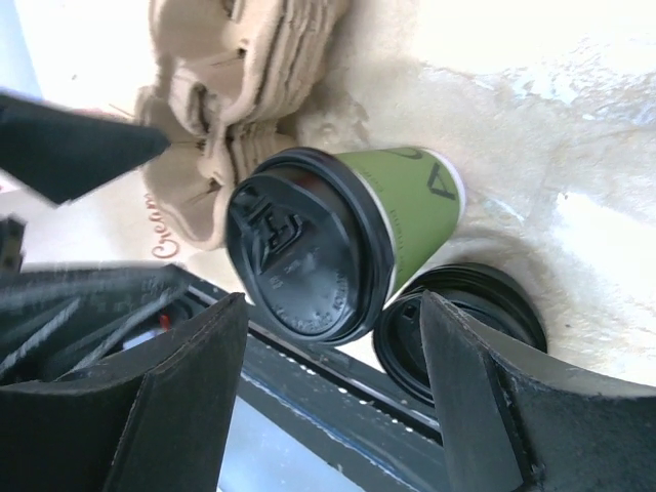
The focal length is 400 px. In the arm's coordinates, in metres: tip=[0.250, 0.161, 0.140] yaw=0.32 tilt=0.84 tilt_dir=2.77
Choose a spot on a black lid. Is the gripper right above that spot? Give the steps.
Black lid: at (309, 243)
Where the gripper would land: (358, 286)
Gap right in the image ≈ -0.024 m
Gap up in the image ≈ 0.014 m
Image right, in the arm's axes = (cos(yaw), sin(yaw)) = (cos(0.32), sin(0.32)) = (0.949, 0.315)
Image up, in the arm's axes = (-sin(yaw), cos(yaw)) = (-0.315, 0.949)
Move = gap right × image right + gap up × image up = -0.024 × (0.949, 0.315) + 0.014 × (-0.315, 0.949) = (-0.027, 0.006) m
Goal = tip + move = (0.250, 0.161) + (-0.027, 0.006) = (0.223, 0.167) m
Length of the move = √((-0.027)² + 0.006²) = 0.028 m
Lined up (within 0.02 m)? 0.028 ≥ 0.02, so no
